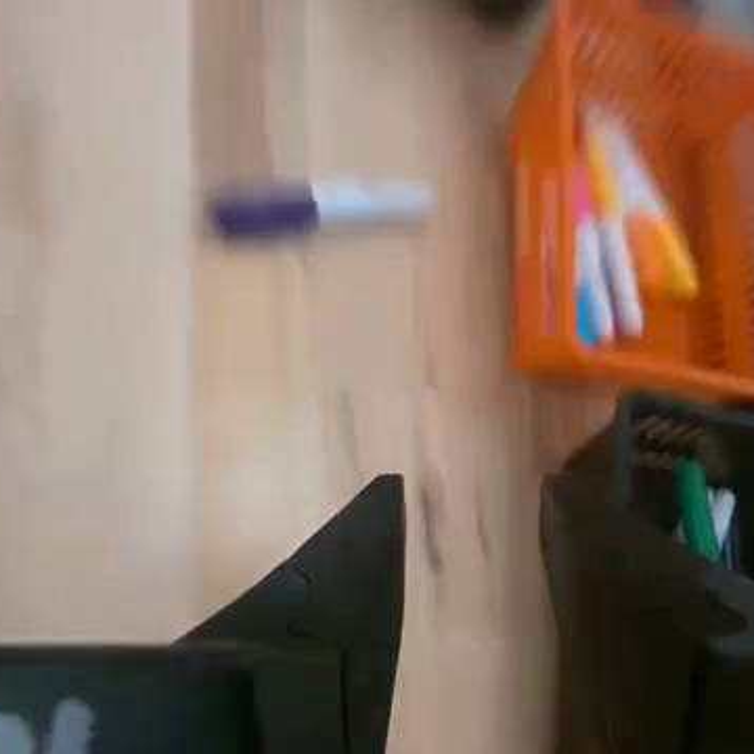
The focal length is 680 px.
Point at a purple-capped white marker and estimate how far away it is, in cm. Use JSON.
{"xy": [300, 208], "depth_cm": 24.6}
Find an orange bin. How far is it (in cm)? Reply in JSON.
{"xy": [694, 91], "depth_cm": 29.5}
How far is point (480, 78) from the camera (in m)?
0.299
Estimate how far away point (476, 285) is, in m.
0.269
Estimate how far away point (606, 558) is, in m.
0.078
